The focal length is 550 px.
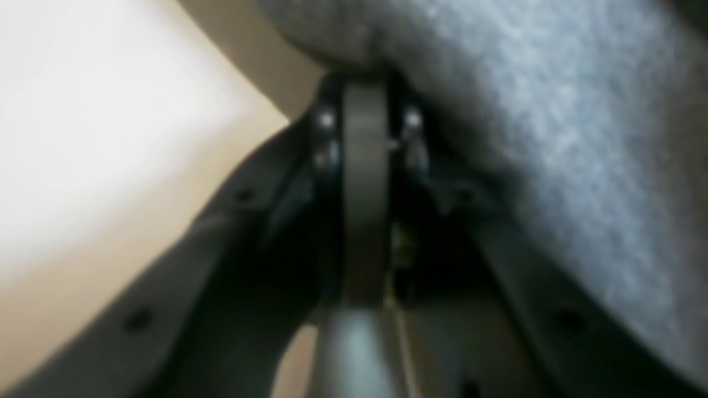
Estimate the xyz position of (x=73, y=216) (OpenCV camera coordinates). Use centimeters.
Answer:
(-6.2, 0.4, 12.4)

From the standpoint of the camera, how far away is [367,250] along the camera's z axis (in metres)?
0.101

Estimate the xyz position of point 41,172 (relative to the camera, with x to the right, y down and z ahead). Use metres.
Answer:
(-0.069, -0.006, 0.123)

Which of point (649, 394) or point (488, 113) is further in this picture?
point (488, 113)

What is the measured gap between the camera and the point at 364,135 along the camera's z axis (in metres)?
0.097

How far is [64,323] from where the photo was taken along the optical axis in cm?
12.5

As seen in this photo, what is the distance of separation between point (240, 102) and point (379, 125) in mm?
44

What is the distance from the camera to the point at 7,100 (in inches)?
4.76

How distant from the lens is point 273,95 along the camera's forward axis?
0.421ft

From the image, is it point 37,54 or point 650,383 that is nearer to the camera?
point 650,383

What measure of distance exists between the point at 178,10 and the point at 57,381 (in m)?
0.092

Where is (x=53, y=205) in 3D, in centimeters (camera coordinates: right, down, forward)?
(-6.6, 0.1, 12.3)

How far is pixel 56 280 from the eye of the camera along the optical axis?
0.124m

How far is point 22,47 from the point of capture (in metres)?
0.121

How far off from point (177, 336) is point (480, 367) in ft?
0.130

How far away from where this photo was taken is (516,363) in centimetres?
6.5

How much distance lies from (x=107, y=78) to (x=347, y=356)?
83 mm

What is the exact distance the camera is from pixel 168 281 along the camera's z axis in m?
0.070
